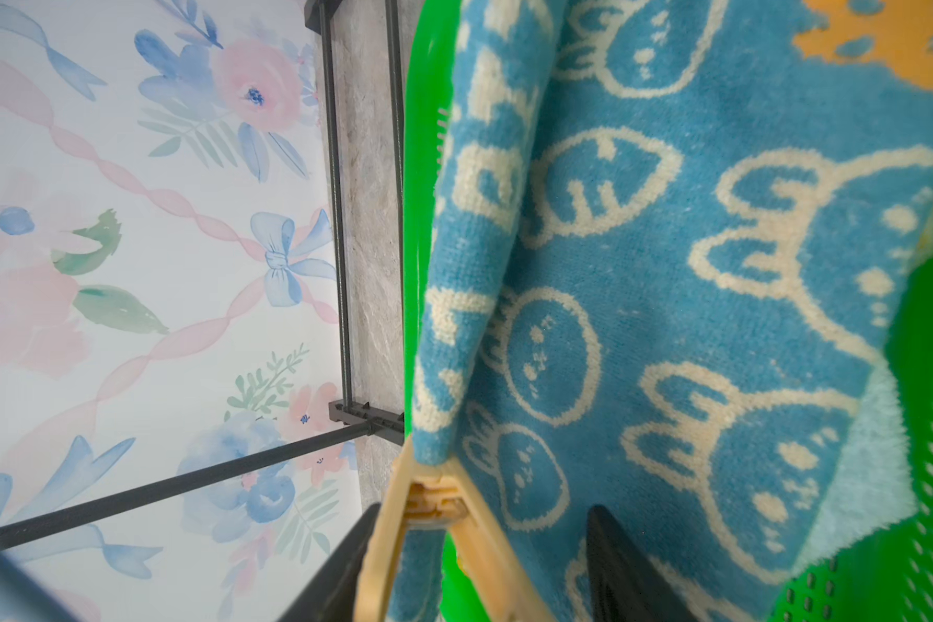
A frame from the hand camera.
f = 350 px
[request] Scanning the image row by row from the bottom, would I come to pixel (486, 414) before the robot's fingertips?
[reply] No.
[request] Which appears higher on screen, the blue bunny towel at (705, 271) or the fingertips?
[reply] In the 2D image, the blue bunny towel at (705, 271) appears higher than the fingertips.
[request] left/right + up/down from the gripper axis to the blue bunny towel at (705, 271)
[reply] Go 6.1 centimeters right and 5.4 centimeters up.
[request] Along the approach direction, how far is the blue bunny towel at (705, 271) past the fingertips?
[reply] Estimated 3.4 centimeters.
